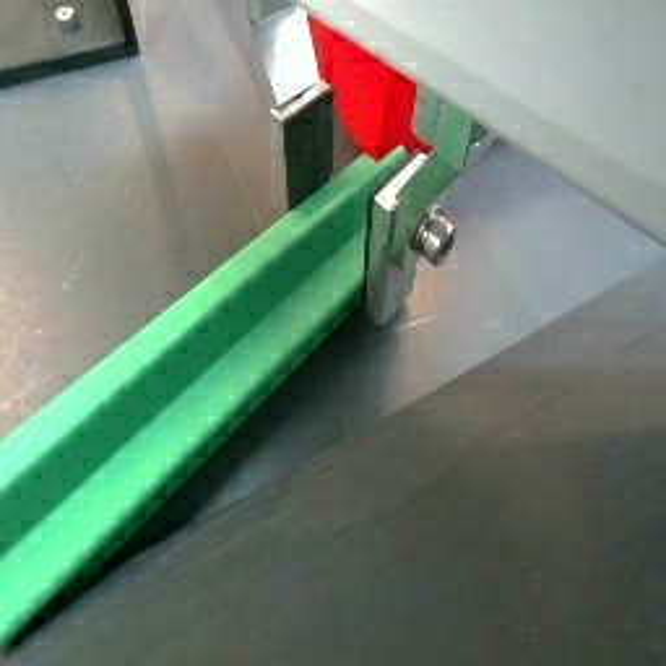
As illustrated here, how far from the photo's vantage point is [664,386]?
8.7 cm

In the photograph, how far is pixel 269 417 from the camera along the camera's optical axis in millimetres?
132

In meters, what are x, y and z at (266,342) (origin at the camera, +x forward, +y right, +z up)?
(0.130, -0.019, -0.002)

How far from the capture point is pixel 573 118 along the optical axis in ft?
0.20

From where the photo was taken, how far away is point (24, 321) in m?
0.14

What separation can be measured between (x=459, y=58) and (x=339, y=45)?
13.6 cm

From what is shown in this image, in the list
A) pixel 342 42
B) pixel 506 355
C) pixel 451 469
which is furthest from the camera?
pixel 342 42

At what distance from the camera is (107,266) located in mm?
156

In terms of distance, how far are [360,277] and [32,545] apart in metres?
0.11

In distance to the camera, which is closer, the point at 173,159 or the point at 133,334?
the point at 133,334

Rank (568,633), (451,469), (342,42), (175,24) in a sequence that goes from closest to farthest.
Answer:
(568,633) < (451,469) < (342,42) < (175,24)

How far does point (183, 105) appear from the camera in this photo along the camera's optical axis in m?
0.21

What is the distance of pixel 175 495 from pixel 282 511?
41 mm

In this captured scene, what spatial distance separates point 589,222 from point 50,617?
0.22 m

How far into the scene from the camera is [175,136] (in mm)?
194

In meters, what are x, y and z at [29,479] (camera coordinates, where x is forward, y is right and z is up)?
(0.100, -0.073, -0.027)

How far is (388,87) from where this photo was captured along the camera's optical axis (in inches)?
6.31

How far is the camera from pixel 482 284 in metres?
0.16

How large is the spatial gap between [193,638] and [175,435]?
5.2 centimetres

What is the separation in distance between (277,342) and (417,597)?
0.262ft

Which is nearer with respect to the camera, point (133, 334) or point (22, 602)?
point (22, 602)

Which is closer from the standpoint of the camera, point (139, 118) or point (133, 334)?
point (133, 334)

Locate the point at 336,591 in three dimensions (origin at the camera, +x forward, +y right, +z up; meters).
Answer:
(0.069, 0.002, -0.033)
